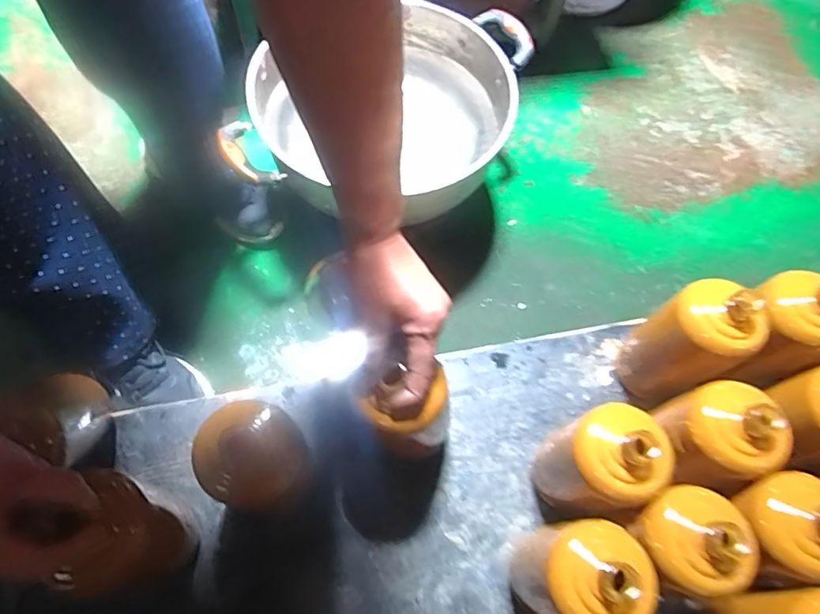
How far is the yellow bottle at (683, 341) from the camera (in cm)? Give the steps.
Edges: (619, 381), (760, 296)
True size ≈ 16.9 cm
Size in the image = √((760 - 619)² + (381 - 296)²) = 165 px
Focal length ≈ 540 px
Depth = focal length · true size / size in the image = 540 · 16.9 / 165 = 55.3 cm
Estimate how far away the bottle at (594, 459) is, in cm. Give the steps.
Edges: (533, 459), (675, 459)
True size ≈ 13.1 cm
Size in the image = 675 - 533 = 142 px
Depth = focal length · true size / size in the image = 540 · 13.1 / 142 = 49.8 cm
